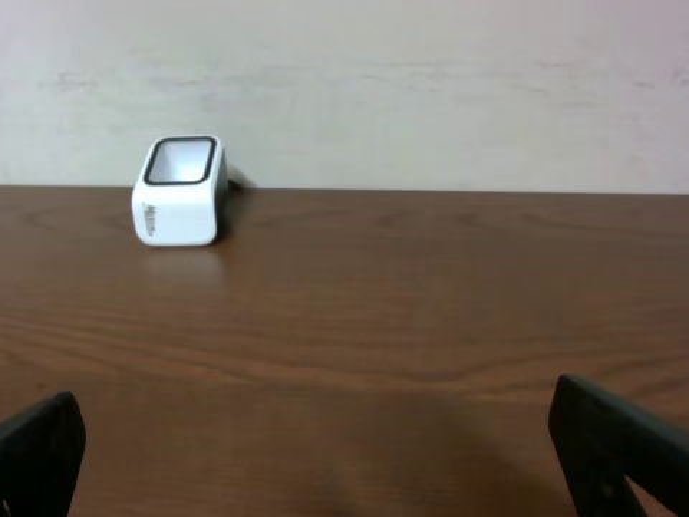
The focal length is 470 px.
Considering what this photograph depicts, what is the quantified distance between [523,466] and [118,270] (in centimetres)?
38.6

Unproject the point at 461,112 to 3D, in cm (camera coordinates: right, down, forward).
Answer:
(13.6, -17.1, 55.6)

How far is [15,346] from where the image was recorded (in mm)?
353

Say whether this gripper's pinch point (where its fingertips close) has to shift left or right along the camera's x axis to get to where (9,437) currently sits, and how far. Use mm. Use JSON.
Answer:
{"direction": "left", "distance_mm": 45}

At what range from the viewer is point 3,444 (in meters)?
0.068

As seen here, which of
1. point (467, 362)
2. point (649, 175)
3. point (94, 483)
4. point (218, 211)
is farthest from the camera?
point (649, 175)

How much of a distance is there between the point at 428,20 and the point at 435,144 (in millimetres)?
137

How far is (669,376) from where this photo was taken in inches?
13.31

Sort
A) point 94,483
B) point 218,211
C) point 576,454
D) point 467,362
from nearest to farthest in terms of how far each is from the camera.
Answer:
point 576,454 < point 94,483 < point 467,362 < point 218,211

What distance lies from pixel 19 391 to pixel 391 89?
0.471 meters

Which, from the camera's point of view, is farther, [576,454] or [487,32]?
[487,32]

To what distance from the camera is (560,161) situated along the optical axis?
579mm

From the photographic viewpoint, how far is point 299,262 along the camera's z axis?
463mm

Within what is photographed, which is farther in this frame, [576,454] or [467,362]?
[467,362]

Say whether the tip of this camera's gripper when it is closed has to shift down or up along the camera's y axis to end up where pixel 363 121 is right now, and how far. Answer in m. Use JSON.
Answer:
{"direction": "up", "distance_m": 0.201}

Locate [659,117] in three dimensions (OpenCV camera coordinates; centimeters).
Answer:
(35.1, -15.8, 54.7)

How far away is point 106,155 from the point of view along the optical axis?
2.001 ft

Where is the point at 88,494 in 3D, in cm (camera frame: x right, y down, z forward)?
(-14.5, 13.4, 25.1)

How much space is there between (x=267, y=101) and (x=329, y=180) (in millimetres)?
125

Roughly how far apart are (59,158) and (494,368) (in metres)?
0.614

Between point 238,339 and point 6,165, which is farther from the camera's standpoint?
point 6,165

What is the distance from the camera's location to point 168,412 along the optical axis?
30.1cm

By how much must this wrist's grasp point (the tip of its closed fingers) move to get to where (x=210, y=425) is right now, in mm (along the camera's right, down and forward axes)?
(-79, 74, 200)

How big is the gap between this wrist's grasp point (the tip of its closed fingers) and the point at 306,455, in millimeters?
203

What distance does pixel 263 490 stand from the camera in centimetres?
25.9

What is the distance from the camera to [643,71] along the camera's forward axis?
0.524 meters

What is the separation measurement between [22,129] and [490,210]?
0.623 meters
